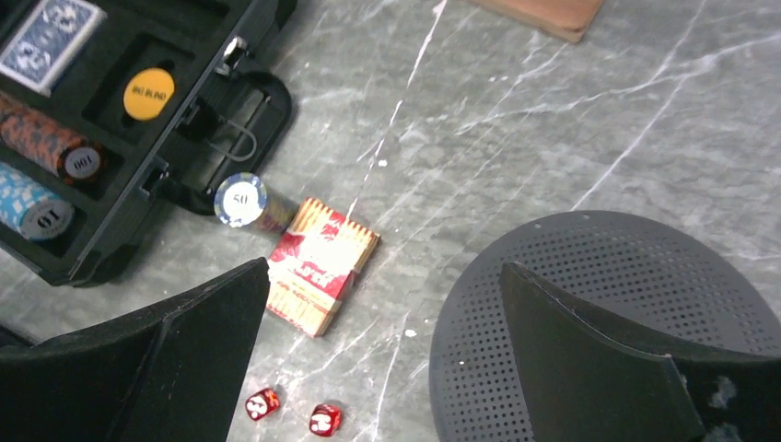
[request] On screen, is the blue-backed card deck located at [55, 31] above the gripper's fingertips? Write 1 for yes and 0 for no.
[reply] 1
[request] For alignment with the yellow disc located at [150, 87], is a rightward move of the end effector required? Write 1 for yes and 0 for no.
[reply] 0
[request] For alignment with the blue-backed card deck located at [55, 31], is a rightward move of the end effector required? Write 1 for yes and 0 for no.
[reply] 0
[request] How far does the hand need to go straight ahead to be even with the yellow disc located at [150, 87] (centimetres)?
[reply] 23.0
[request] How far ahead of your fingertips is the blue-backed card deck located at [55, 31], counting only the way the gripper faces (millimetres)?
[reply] 271
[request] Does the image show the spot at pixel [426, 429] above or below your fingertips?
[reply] below
